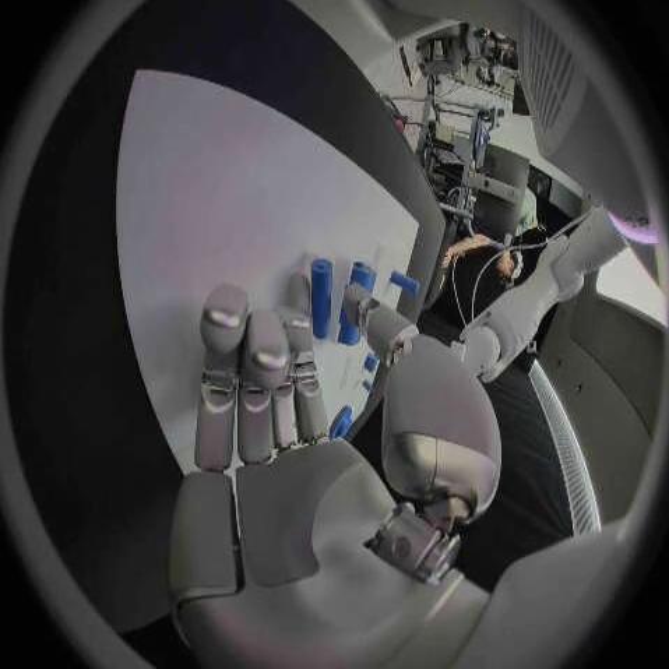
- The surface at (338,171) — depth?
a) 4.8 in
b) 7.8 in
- a)
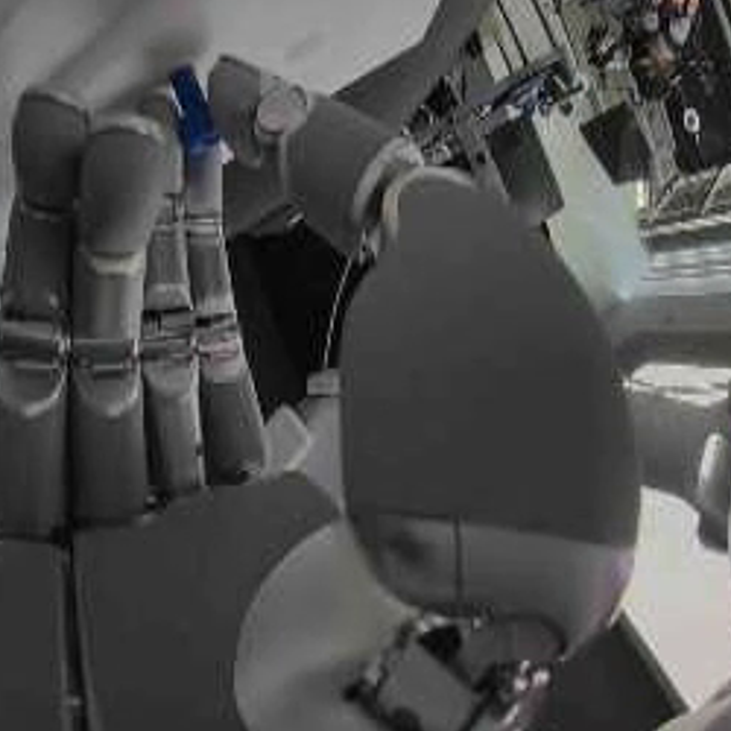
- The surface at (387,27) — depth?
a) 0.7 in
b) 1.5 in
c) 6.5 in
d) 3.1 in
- c)
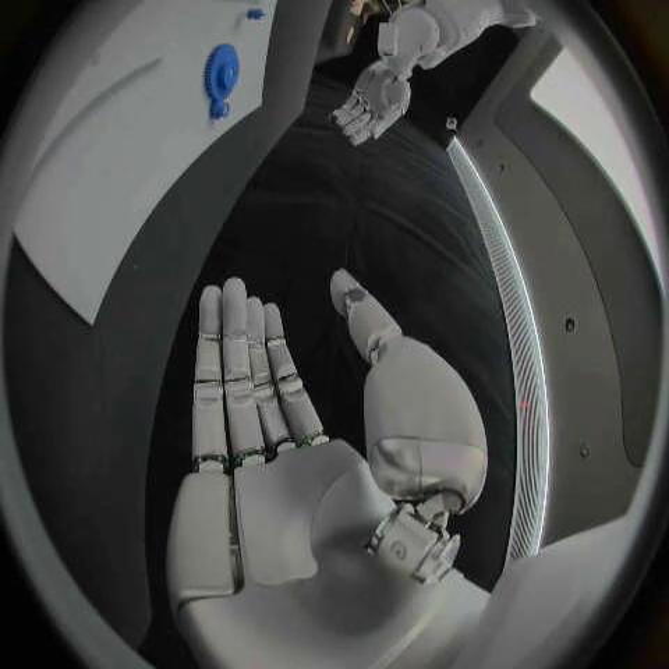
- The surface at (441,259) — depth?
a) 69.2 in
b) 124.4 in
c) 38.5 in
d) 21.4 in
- c)
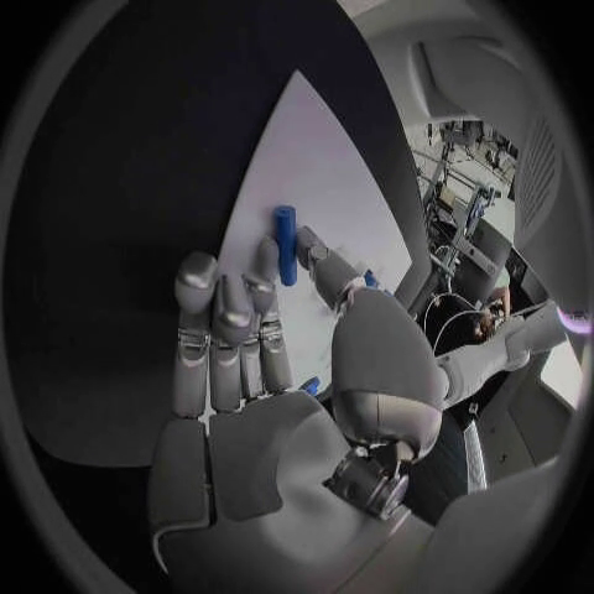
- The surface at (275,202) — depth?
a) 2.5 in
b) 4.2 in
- b)
